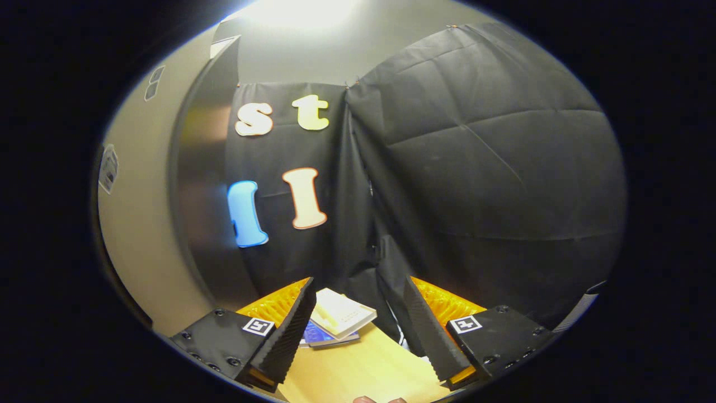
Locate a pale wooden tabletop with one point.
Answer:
[358, 369]

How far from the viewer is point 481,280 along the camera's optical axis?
0.429 metres

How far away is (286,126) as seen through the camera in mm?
717

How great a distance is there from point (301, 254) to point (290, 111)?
0.787 m

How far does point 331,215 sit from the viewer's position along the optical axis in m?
0.823

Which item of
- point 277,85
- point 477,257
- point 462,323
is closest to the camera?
point 462,323

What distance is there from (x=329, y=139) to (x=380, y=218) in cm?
50.8

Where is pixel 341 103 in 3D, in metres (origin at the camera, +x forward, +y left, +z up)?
(0.878, 0.099, 0.672)

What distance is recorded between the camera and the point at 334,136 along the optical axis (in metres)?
0.849

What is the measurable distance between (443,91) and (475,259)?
0.639 meters

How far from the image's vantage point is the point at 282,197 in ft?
2.295

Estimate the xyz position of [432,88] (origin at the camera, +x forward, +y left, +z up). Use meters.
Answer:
(0.464, -0.262, 0.472)

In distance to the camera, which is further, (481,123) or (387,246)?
(387,246)

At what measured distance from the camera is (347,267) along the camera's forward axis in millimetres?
821

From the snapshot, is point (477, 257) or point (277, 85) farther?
point (277, 85)

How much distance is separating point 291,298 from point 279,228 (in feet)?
2.113

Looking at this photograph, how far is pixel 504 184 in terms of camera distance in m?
0.356

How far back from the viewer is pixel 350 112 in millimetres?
868
